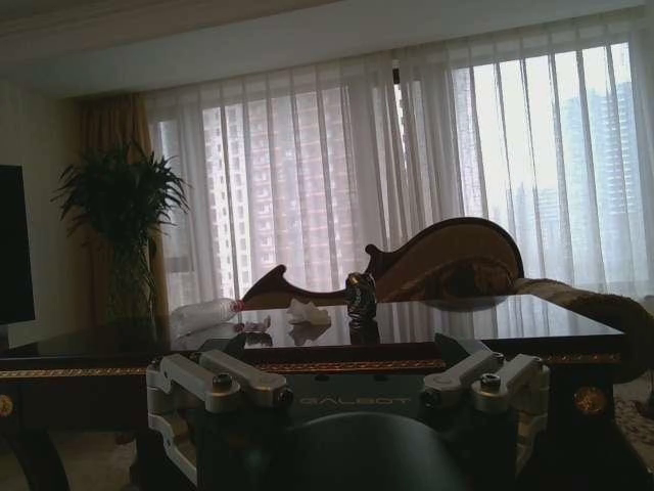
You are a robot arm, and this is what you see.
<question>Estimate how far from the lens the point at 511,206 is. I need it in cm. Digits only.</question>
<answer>270.0</answer>
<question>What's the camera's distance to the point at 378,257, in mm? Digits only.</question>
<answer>2276</answer>
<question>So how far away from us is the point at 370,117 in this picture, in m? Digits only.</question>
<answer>2.861</answer>
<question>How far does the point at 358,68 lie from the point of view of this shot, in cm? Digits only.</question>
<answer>287.2</answer>
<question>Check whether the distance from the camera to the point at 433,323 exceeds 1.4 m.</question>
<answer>no</answer>
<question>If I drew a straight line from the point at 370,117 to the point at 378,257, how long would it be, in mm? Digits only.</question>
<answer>1153</answer>
